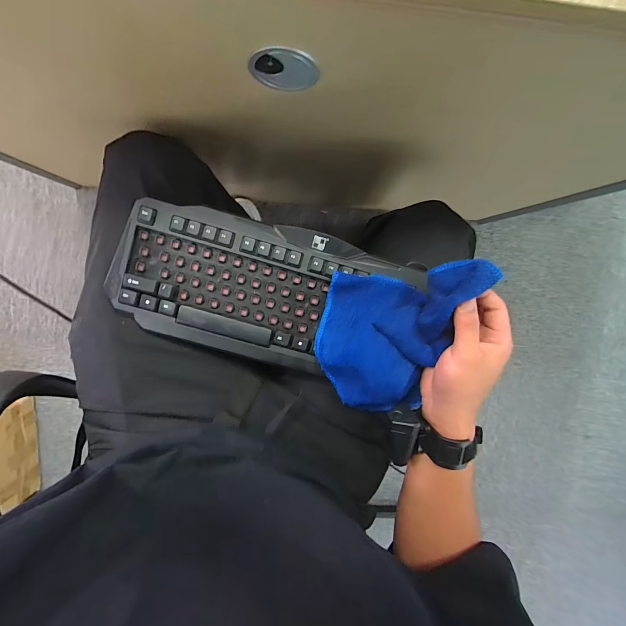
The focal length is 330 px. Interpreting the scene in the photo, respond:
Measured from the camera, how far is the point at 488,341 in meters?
0.327

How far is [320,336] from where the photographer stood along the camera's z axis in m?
0.406

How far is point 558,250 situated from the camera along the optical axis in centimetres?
100.0

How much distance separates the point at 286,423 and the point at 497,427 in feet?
3.063

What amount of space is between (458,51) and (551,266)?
2.478ft

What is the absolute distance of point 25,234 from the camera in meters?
0.910

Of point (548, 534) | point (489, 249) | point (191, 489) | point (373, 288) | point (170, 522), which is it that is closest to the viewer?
point (170, 522)

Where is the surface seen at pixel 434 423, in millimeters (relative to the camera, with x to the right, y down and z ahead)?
(130, 118, 350)

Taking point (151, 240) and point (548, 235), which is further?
point (548, 235)

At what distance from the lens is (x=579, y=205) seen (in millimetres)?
994

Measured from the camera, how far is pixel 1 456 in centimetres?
84.9

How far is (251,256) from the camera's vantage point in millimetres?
399

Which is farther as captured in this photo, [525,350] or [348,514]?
[525,350]

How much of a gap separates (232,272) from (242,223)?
2.36 inches

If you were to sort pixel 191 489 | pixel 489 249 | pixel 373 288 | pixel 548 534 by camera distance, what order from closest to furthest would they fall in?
pixel 191 489, pixel 373 288, pixel 489 249, pixel 548 534

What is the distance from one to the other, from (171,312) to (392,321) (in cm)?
26.3

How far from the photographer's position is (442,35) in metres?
1.035

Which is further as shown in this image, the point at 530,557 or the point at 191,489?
the point at 530,557

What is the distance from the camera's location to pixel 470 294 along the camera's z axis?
29.8 cm

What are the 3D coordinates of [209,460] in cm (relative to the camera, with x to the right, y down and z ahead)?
(-10.8, 15.4, 34.0)

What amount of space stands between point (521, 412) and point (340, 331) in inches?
40.00

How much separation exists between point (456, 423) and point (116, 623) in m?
0.296

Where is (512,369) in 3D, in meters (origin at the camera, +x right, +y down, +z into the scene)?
(0.688, 0.194, 1.128)
